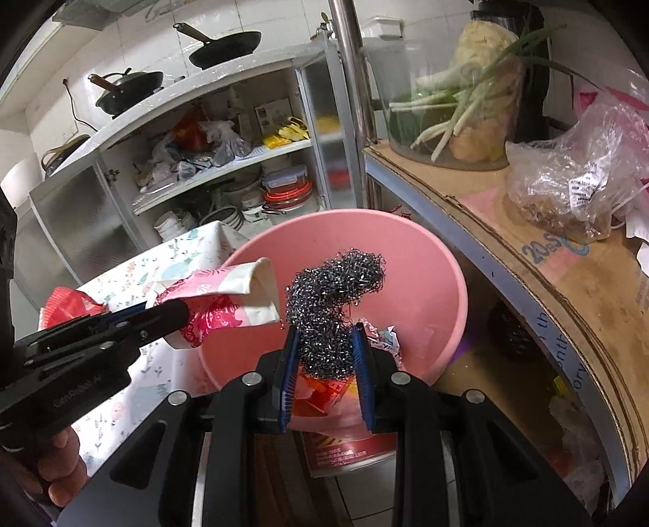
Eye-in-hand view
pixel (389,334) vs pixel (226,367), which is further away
pixel (389,334)
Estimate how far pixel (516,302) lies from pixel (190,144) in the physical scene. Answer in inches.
47.5
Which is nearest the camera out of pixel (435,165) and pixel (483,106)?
pixel (483,106)
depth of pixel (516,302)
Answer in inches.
6.1
